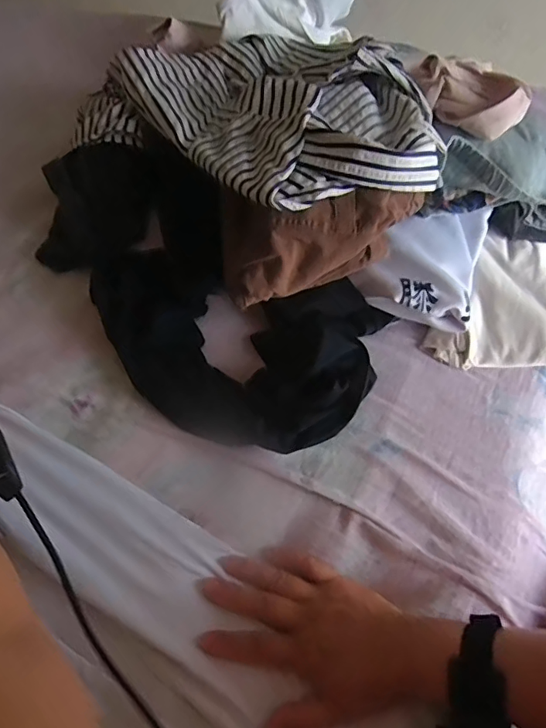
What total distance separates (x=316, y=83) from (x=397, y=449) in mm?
390

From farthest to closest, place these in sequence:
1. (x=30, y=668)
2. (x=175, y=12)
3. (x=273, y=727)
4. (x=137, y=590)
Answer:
(x=175, y=12) > (x=137, y=590) > (x=273, y=727) > (x=30, y=668)

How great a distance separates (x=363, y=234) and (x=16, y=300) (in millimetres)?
410

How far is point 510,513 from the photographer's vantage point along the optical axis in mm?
456

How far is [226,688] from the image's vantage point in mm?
388

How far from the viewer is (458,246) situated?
53.6 cm

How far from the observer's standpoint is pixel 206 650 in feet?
1.321

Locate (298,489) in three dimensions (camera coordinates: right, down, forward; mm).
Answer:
(24, 117, 465)

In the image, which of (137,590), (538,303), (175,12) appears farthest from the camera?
(175,12)

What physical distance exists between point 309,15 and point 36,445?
771 mm

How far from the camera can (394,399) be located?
51.0 cm

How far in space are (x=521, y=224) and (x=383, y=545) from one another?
39.4 cm

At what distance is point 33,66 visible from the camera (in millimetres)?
897

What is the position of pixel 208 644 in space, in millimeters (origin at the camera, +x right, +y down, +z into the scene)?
(-52, 228, 405)

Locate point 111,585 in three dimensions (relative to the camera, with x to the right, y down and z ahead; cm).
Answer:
(-13.6, 18.7, 42.1)

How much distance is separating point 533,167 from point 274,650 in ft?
1.779

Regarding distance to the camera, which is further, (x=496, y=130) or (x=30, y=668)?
(x=496, y=130)

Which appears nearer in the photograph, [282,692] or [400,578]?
[282,692]

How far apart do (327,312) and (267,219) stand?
0.119m

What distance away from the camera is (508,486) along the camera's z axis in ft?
1.534

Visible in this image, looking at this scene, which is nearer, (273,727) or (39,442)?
(273,727)

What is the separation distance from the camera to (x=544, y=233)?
1.925 feet

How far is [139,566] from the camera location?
43.2 cm
